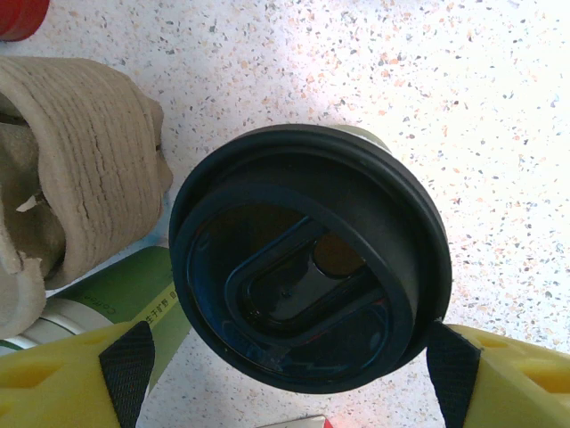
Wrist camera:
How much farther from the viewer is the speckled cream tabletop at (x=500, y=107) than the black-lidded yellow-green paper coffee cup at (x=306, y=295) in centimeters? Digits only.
7.4
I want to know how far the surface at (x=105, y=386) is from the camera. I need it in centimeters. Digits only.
7.1
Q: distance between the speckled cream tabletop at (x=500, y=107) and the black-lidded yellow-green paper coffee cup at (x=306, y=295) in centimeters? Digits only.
14.9
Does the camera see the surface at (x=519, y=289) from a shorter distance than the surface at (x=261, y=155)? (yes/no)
No.
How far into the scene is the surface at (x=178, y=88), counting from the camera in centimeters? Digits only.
22.0
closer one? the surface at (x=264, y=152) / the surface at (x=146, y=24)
surface at (x=264, y=152)
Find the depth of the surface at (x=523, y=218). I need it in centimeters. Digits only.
19.0
